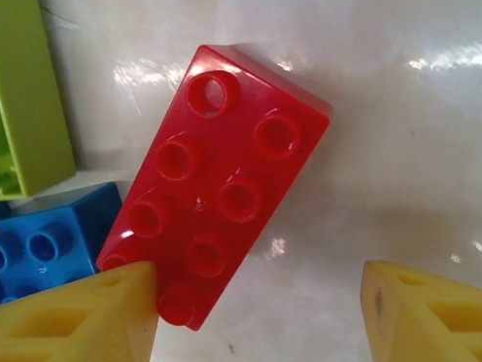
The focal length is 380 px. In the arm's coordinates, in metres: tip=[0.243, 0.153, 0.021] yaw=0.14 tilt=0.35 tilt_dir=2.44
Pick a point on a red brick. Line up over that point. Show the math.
Red brick: at (215, 185)
Spot straight below the gripper: (272, 252)
Offset right in the picture ≈ -0.010 m
Offset up in the picture ≈ 0.025 m
Picture right, in the arm's axes = (cos(yaw), sin(yaw)) = (cos(0.14), sin(0.14)) = (0.990, 0.140)
Picture up, in the arm's axes = (-sin(yaw), cos(yaw)) = (-0.140, 0.990)
Move = offset right · picture right + offset up · picture up = -0.010 · (0.990, 0.140) + 0.025 · (-0.140, 0.990) = (-0.013, 0.023) m
New position = tip + move = (0.243, 0.153) + (-0.013, 0.023) = (0.230, 0.176) m
Distance to move = √((-0.013)² + 0.023²) = 0.026 m
Lined up already (within 0.02 m)? 0.026 ≥ 0.02, so no
